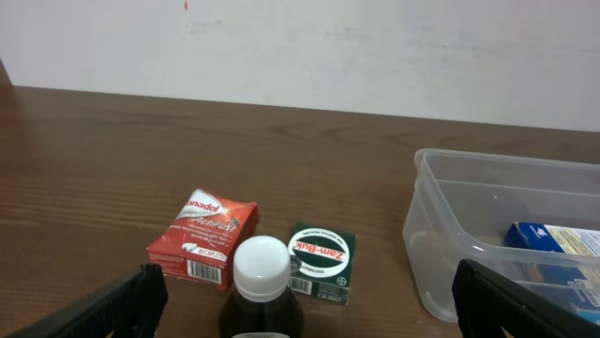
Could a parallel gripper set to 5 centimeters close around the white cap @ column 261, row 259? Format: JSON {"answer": true}
